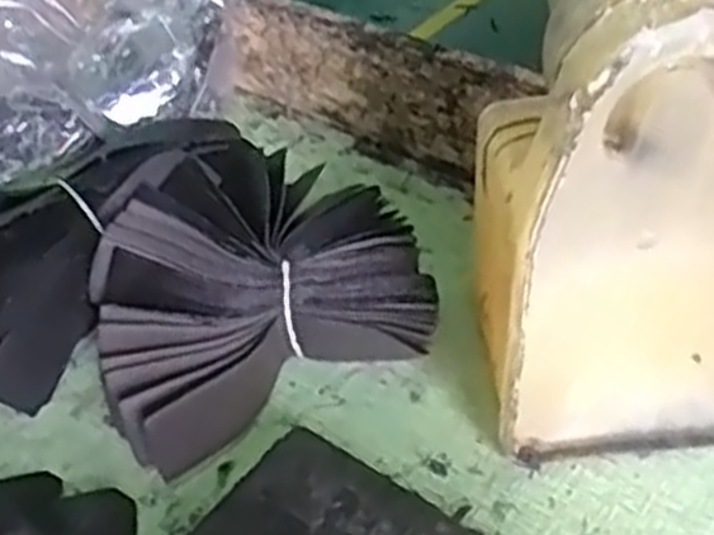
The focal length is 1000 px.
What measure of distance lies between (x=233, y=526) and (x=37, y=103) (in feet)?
1.12

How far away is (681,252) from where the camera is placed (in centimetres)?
40.3

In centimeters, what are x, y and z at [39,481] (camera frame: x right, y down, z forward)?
(-14.5, 9.7, 45.3)

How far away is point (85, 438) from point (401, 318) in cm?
16.1

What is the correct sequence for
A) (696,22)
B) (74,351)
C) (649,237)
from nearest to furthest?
(696,22), (649,237), (74,351)

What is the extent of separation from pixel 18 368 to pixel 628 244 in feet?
0.97

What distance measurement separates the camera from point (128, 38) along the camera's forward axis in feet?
2.04

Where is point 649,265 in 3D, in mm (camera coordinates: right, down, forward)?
(118, -1, 408)

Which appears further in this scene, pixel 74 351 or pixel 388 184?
pixel 388 184

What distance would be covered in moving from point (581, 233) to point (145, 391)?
202 millimetres

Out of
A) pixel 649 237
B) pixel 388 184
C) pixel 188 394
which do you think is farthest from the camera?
pixel 388 184

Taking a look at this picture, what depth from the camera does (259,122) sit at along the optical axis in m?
0.67

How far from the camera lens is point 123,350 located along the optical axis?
46.3cm

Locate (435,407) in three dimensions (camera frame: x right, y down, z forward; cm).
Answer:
(3.8, 6.7, 48.1)

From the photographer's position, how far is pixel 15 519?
1.354ft

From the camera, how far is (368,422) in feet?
1.57

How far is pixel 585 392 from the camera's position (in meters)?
0.44

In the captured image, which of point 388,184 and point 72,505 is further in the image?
point 388,184

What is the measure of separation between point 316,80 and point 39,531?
343 millimetres

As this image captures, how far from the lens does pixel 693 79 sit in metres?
0.34

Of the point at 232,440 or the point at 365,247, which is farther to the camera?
the point at 365,247

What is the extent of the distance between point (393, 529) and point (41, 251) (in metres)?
0.24

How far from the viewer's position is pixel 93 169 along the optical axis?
54.8 cm
